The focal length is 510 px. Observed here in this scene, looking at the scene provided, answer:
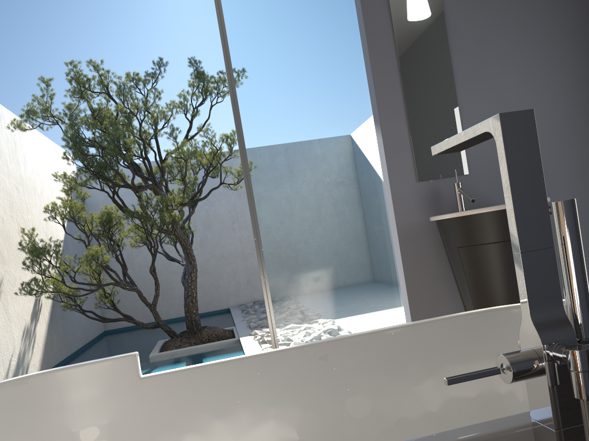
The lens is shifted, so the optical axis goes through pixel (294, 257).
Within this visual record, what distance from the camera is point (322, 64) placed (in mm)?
3287

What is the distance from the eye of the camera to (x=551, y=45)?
342cm

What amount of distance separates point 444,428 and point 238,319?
5.83 meters

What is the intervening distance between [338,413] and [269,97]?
2262mm

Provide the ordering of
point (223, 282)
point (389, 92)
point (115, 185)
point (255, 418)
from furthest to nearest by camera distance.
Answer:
point (223, 282)
point (115, 185)
point (389, 92)
point (255, 418)

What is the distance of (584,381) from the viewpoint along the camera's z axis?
65 centimetres

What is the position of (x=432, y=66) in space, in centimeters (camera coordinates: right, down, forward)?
(89, -123, 327)

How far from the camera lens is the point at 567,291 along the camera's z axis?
2.36 feet

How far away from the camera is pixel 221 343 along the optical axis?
571cm

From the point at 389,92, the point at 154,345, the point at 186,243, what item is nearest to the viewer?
the point at 389,92

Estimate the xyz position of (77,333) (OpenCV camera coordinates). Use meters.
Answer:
(-3.01, 1.06, 7.04)

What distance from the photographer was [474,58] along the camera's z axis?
3.33m

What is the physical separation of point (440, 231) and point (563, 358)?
7.56 feet

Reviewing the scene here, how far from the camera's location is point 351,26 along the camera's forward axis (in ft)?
10.9

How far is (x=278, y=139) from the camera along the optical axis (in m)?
3.24

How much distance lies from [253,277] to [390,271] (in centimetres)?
588

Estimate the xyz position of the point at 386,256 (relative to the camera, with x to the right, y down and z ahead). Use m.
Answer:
(0.61, 0.00, 3.36)

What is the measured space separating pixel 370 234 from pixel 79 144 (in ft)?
9.73

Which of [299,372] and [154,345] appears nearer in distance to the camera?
[299,372]

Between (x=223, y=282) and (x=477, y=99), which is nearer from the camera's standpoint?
(x=477, y=99)

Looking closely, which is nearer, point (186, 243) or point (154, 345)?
point (186, 243)

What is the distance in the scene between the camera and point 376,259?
3.35 meters

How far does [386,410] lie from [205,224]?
7.66m
